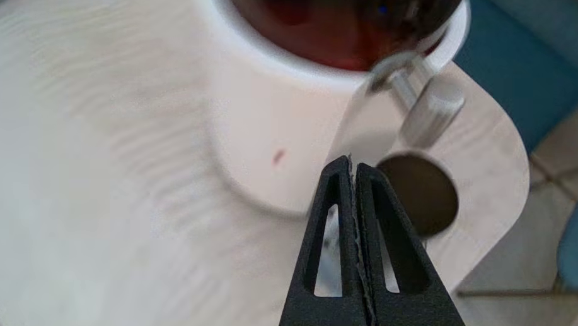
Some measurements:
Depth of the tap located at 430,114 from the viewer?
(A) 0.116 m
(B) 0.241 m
B
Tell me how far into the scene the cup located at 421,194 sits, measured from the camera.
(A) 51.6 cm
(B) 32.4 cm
B
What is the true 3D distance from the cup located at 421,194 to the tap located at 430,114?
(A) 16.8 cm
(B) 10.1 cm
B
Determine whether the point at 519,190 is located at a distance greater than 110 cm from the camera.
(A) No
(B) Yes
A
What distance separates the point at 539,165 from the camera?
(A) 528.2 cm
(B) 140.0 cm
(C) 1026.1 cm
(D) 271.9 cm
B
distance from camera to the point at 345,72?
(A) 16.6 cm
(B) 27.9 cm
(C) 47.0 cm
B
